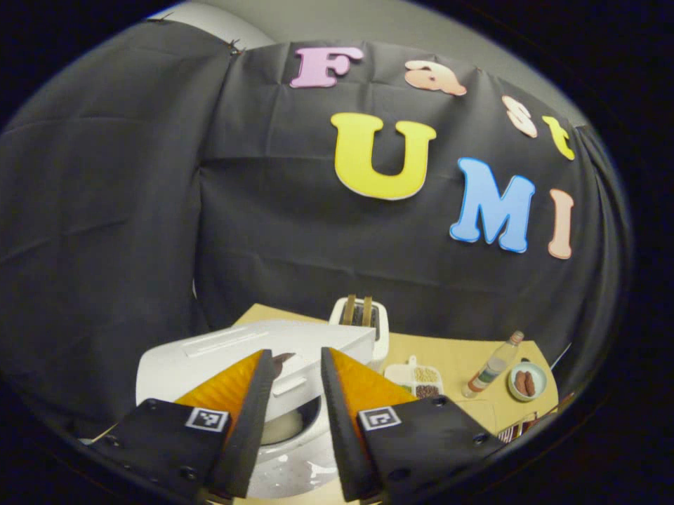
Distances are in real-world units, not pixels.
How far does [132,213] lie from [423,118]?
1.048 m

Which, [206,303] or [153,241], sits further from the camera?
[206,303]

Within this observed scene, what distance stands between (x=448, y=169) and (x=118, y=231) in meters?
1.094

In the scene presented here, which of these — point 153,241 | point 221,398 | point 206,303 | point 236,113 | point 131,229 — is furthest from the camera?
point 206,303

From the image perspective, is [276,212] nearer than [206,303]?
Yes

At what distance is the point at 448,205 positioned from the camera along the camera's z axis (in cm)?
67.3

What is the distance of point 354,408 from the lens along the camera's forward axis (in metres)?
0.071

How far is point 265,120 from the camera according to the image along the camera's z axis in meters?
0.677

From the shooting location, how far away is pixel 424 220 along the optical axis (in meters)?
0.696

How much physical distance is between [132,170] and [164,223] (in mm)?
254

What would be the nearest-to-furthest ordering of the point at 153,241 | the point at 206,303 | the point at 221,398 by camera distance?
the point at 221,398 → the point at 153,241 → the point at 206,303

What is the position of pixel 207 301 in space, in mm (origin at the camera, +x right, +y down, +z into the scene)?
(-581, 258, 871)

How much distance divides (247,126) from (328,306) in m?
0.845

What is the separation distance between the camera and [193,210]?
0.725 meters

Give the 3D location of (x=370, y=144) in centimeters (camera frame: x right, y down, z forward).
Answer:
(12.7, -40.5, 66.2)

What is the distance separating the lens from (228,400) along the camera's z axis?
6.6cm

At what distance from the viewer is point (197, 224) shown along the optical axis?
763mm

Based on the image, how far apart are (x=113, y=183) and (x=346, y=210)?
76.5 centimetres

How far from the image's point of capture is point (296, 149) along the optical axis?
2.279 ft

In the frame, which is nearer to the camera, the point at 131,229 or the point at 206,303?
the point at 131,229

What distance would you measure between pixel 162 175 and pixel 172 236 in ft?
0.850

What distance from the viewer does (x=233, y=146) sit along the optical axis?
70.8 cm

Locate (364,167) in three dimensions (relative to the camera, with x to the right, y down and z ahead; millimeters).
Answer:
(99, -315, 686)
